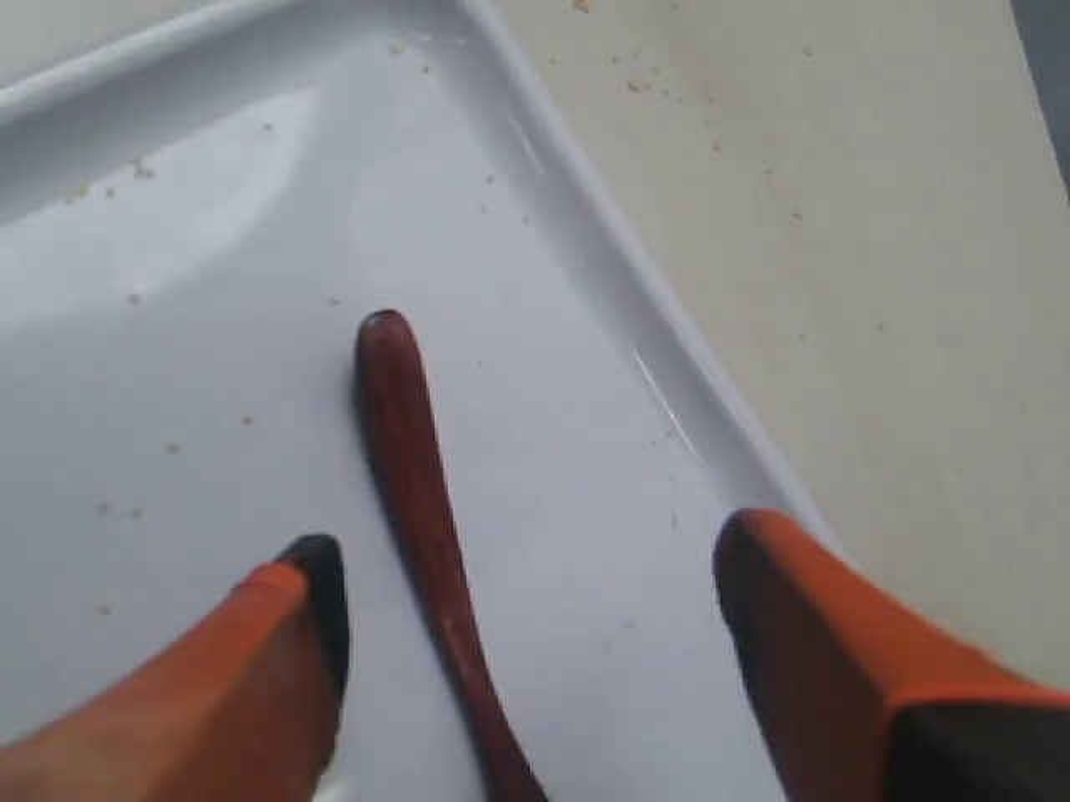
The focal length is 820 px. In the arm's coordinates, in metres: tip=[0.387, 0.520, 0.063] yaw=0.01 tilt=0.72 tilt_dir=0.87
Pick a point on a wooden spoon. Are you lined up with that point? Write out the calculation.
Wooden spoon: at (412, 451)
Going straight down, the gripper lands at: (369, 564)
Error right in the image ≈ 0.005 m
Error up in the image ≈ 0.025 m
Image right, in the arm's axes = (cos(yaw), sin(yaw)) = (cos(0.01), sin(0.01)) = (1.000, 0.010)
Image up, in the arm's axes = (-sin(yaw), cos(yaw)) = (-0.010, 1.000)
Move = error right · image right + error up · image up = 0.005 · (1.000, 0.010) + 0.025 · (-0.010, 1.000) = (0.005, 0.025) m
Goal = tip + move = (0.387, 0.520) + (0.005, 0.025) = (0.392, 0.545) m
Distance to move = √(0.005² + 0.025²) = 0.025 m
Lined up (within 0.02 m)? 0.025 ≥ 0.02, so no
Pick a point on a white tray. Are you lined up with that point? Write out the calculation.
White tray: at (201, 251)
Going straight down, the gripper lands at: (369, 564)
Error right in the image ≈ -0.039 m
Error up in the image ≈ 0.065 m
Image right, in the arm's axes = (cos(yaw), sin(yaw)) = (cos(0.01), sin(0.01)) = (1.000, 0.010)
Image up, in the arm's axes = (-sin(yaw), cos(yaw)) = (-0.010, 1.000)
Move = error right · image right + error up · image up = -0.039 · (1.000, 0.010) + 0.065 · (-0.010, 1.000) = (-0.040, 0.065) m
Goal = tip + move = (0.387, 0.520) + (-0.040, 0.065) = (0.347, 0.585) m
Distance to move = √((-0.040)² + 0.065²) = 0.076 m
Lined up (within 0.02 m)? 0.076 ≥ 0.02, so no
